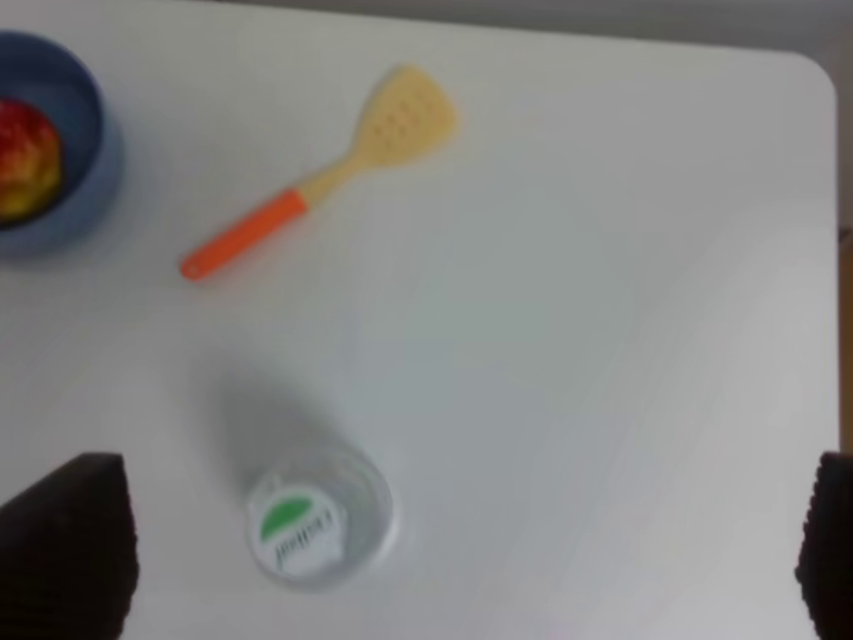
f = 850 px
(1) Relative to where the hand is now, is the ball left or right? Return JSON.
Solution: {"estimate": "left"}
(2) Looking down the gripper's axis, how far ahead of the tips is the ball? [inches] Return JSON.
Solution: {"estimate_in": 14}
